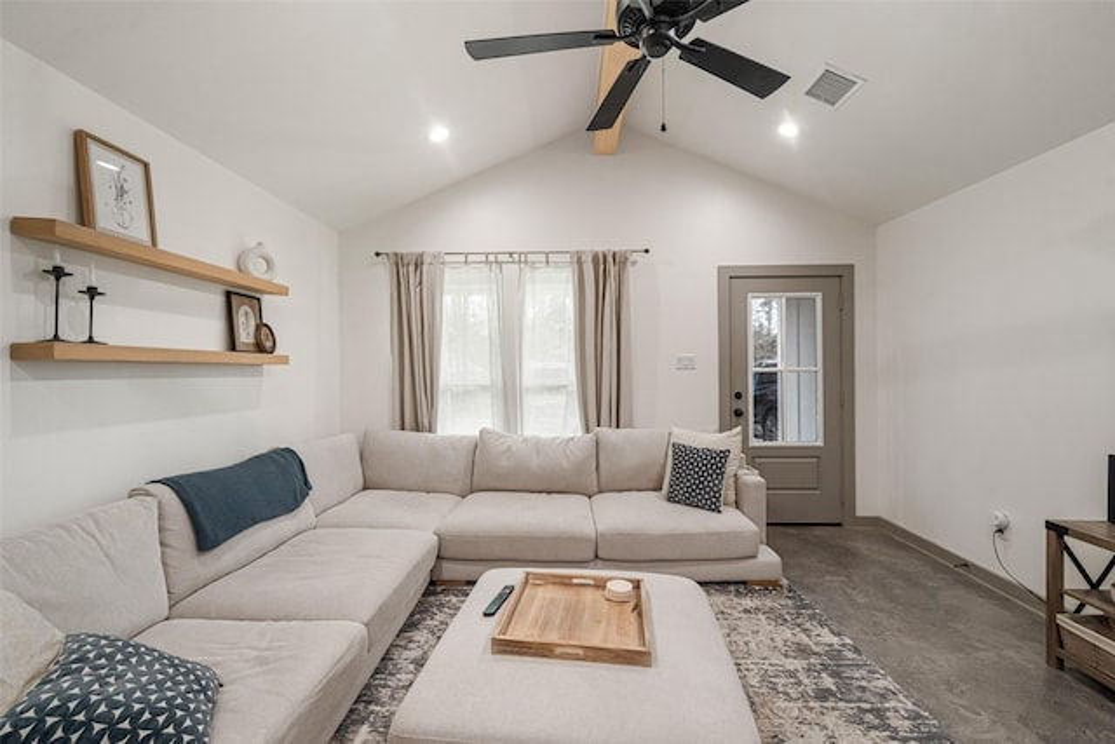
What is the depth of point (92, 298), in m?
1.78
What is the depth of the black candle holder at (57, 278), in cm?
170.7
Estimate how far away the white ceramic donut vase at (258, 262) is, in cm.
281.6
